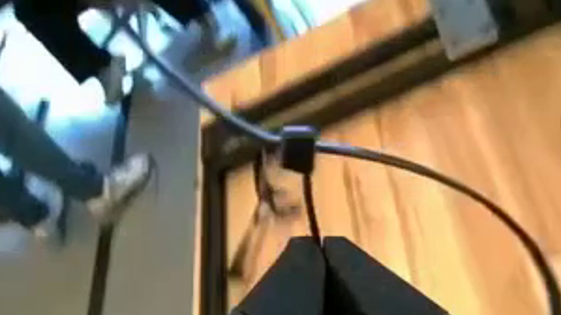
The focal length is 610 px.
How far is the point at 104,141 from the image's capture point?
98.89 inches

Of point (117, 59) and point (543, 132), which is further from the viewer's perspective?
point (117, 59)

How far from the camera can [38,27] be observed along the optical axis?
2167 millimetres

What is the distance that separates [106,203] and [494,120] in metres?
1.836

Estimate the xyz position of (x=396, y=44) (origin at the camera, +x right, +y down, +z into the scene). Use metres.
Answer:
(0.122, -0.120, 0.646)

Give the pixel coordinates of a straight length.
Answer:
[190, 89]

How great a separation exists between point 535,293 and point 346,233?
0.175 meters

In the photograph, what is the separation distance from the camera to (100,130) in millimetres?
2571

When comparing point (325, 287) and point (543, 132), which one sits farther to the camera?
point (543, 132)

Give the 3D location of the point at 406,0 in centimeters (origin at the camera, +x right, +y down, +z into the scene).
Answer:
(14.2, -17.8, 69.2)

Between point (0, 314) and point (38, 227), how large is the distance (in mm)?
341

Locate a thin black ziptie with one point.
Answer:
(498, 210)

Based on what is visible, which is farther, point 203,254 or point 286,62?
point 286,62

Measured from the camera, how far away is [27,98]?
3129mm

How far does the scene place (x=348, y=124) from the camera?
63.9cm

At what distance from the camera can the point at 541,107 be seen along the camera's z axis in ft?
1.724

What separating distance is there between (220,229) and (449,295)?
0.256m

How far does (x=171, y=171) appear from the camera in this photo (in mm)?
2137

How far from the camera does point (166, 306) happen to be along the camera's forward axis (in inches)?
69.44
